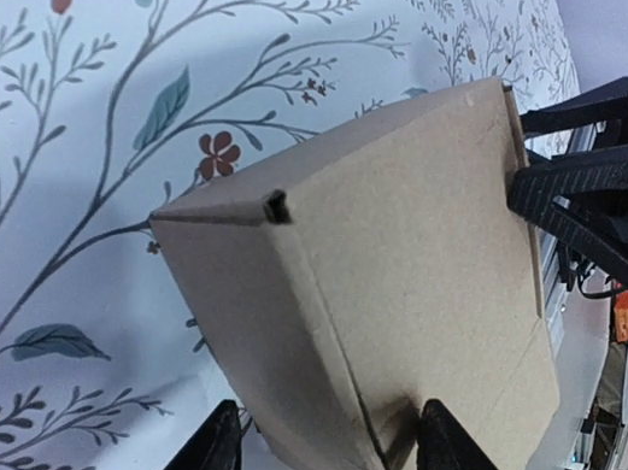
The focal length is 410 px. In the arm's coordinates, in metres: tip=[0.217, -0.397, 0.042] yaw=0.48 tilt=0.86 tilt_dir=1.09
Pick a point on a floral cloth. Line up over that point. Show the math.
Floral cloth: pixel (133, 64)
Spot straight below the gripper: (330, 422)
Gap right in the image ~ -0.036 m
Gap up in the image ~ 0.094 m
Image right, in the arm's axes = (cos(yaw), sin(yaw)) = (cos(0.48), sin(0.48)) = (0.887, 0.462)
Image up, in the arm's axes = (-sin(yaw), cos(yaw)) = (-0.462, 0.887)
Move = gap right * image right + gap up * image up = -0.036 * (0.887, 0.462) + 0.094 * (-0.462, 0.887) = (-0.075, 0.067) m
Target = tip + move = (0.217, -0.397) + (-0.075, 0.067) = (0.142, -0.330) m
Length of the move = sqrt((-0.075)**2 + 0.067**2) = 0.101 m
Lined up already (within 0.02 m)? 0.101 >= 0.02, so no
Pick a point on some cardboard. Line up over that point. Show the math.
Cardboard: pixel (358, 275)
Spot straight below the gripper: (330, 422)
Gap right in the image ~ -0.004 m
Gap up in the image ~ 0.039 m
Image right, in the arm's axes = (cos(yaw), sin(yaw)) = (cos(0.48), sin(0.48)) = (0.887, 0.462)
Image up, in the arm's axes = (-sin(yaw), cos(yaw)) = (-0.462, 0.887)
Move = gap right * image right + gap up * image up = -0.004 * (0.887, 0.462) + 0.039 * (-0.462, 0.887) = (-0.022, 0.033) m
Target = tip + move = (0.217, -0.397) + (-0.022, 0.033) = (0.195, -0.364) m
Length of the move = sqrt((-0.022)**2 + 0.033**2) = 0.040 m
Lined up already (within 0.02 m)? 0.040 >= 0.02, so no
